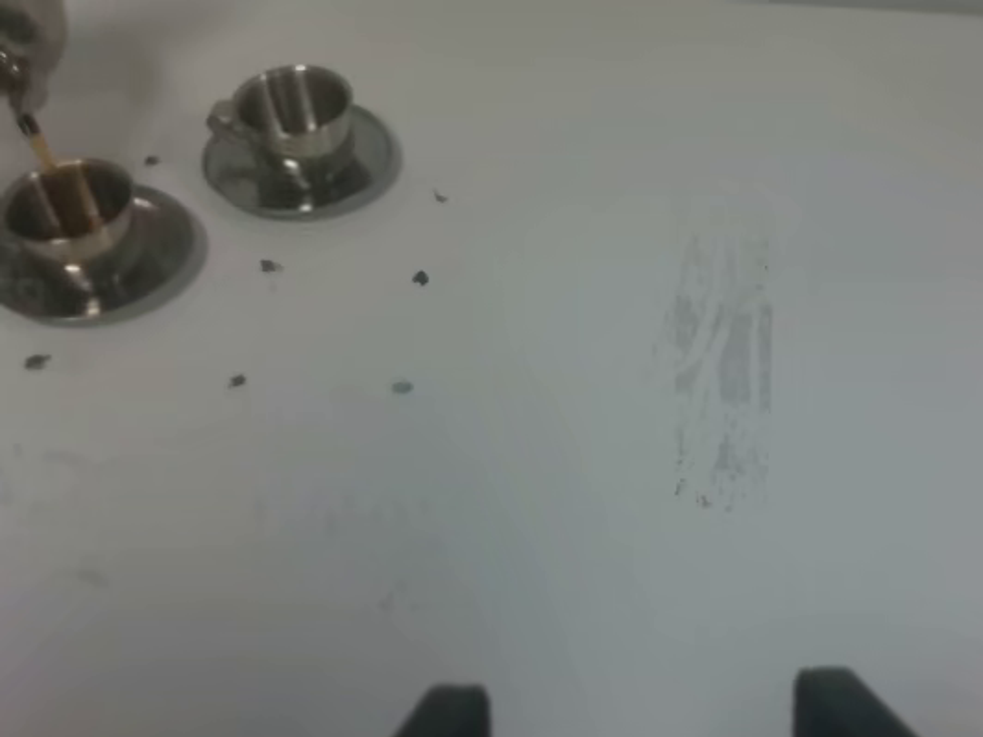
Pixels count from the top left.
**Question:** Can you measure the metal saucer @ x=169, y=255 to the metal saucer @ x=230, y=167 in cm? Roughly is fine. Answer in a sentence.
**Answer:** The distance is about 7 centimetres.

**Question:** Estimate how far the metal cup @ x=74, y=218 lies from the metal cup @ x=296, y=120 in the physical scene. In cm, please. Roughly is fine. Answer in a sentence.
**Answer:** It comes to 12 centimetres.

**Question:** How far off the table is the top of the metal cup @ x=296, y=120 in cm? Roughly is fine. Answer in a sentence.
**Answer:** It reaches 4 centimetres.

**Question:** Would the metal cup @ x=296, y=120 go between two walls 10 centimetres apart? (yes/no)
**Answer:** Yes

